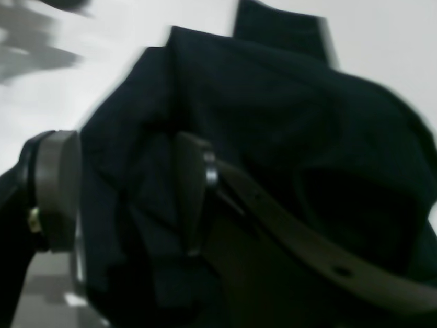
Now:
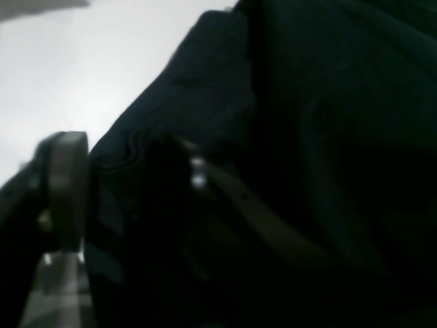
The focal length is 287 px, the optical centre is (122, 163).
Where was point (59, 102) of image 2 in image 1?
[57, 120]
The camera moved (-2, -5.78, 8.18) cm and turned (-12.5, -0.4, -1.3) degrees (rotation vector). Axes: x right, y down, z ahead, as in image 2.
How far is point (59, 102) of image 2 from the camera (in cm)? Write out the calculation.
Same point in image 1: (57, 120)
Lens distortion: small
Corrected for the turn = (57, 120) rotated by (12.5, 0.4, 1.3) degrees = (57, 51)
Disparity in y = 51 − 102 = -51 px
Pixels from centre = 51 − 163 = -112 px
Depth = (focal length × move down − pixels from centre × move ahead) ÷ disparity = (287 × (-5.78) − (-112) × 8.18) ÷ (-51) = (-1658.86 − (-916.16)) ÷ (-51) = -742.7 ÷ (-51) = 14.6 cm
